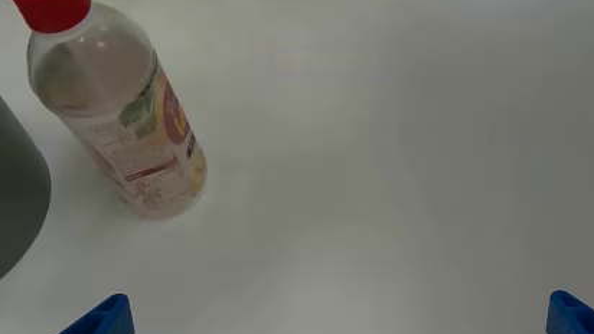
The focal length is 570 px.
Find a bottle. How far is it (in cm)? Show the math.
Pixel: (113, 92)
Opposite edges: (60, 120), (150, 44)
Size in the image = sqrt((150 - 60)**2 + (120 - 44)**2) = 118 px
Real size ~ 6.3 cm
Depth = focal length * real size / size in the image = 570 * 6.3 / 118 = 30.4 cm
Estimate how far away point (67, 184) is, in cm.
44.4
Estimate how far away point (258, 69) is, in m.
0.492
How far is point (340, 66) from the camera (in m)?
0.489
